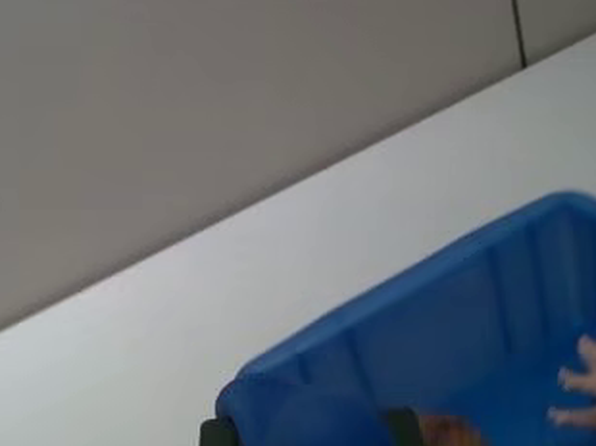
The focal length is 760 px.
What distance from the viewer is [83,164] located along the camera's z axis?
0.507m

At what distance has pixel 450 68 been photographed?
621 mm

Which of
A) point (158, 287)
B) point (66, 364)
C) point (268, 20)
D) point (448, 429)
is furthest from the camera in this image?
point (268, 20)

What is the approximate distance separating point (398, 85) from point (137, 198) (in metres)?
0.226

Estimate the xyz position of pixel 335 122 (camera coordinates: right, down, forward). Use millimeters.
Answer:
(29, -79, 589)

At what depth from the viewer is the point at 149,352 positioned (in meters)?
0.445

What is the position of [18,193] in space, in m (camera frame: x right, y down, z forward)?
(-0.185, -0.020, 0.493)

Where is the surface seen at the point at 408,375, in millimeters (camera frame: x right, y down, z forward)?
(48, 66, 334)

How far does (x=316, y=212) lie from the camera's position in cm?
53.2

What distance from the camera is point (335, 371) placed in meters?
0.314

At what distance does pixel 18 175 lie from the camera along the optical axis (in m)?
0.489

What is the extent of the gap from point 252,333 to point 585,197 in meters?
0.196

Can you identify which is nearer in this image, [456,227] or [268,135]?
[456,227]

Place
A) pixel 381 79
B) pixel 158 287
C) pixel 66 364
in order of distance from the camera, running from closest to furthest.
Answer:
pixel 66 364
pixel 158 287
pixel 381 79

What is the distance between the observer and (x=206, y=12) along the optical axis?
20.12 inches

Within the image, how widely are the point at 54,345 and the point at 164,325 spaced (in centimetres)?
7.3

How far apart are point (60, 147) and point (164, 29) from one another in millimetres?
105

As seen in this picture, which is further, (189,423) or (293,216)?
(293,216)

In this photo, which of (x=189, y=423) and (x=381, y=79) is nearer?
(x=189, y=423)

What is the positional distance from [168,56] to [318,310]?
0.204m

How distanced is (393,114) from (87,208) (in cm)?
25.2

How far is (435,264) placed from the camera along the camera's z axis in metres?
0.328

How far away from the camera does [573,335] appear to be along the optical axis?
1.195 feet
